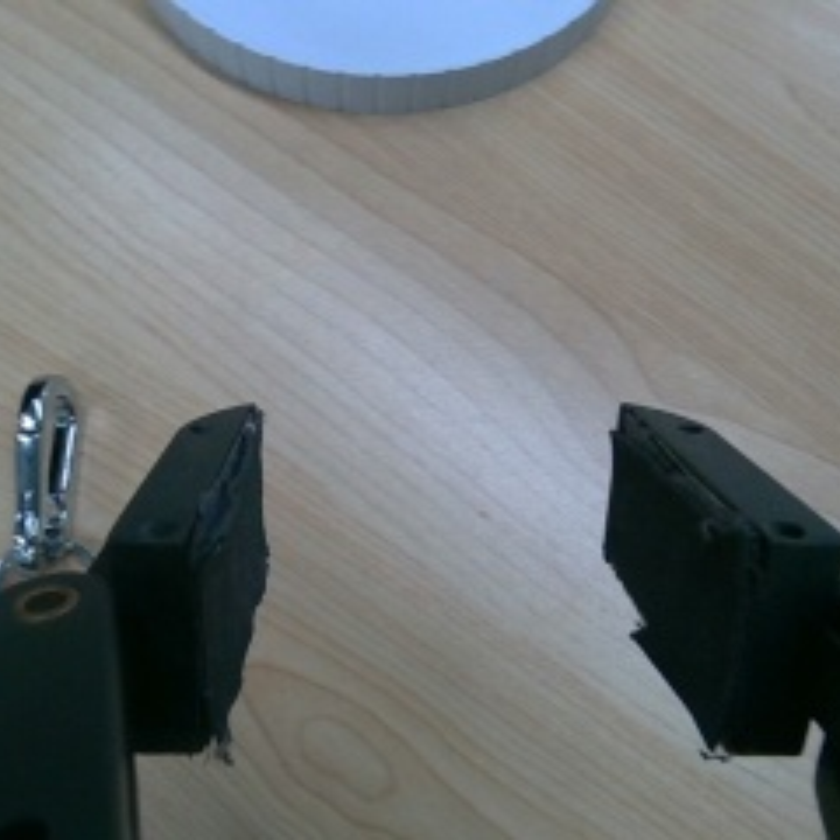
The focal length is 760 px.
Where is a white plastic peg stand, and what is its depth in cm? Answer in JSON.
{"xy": [372, 57], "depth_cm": 21.2}
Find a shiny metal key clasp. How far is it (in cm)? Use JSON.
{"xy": [43, 551], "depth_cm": 17.8}
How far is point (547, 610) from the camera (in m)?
0.185
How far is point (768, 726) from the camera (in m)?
0.072
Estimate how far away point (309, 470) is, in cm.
19.3
